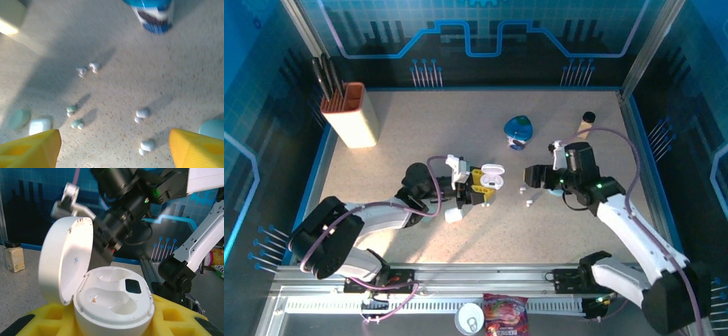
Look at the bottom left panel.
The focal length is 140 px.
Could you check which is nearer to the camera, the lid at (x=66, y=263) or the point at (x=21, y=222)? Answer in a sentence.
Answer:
Of the lid at (x=66, y=263) and the point at (x=21, y=222), the lower depth value goes to the lid at (x=66, y=263).
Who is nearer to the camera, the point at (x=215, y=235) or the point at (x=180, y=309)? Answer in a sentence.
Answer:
Comparing the point at (x=215, y=235) with the point at (x=180, y=309), the nearer to the camera is the point at (x=180, y=309).
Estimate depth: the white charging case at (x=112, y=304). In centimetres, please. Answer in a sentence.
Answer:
In this image, the depth of the white charging case at (x=112, y=304) is roughly 6.3 cm.
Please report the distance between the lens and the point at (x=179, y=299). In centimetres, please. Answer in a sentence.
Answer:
Relative to the camera, the point at (x=179, y=299) sits at a depth of 39.0 cm.
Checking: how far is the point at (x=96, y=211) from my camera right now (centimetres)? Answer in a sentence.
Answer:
As far as I can tell, the point at (x=96, y=211) is 64.6 cm from the camera.
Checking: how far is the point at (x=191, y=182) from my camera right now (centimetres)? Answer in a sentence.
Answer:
In camera coordinates, the point at (x=191, y=182) has a depth of 25.2 cm.
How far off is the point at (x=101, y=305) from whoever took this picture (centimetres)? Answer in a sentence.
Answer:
The point at (x=101, y=305) has a depth from the camera of 6.1 cm.
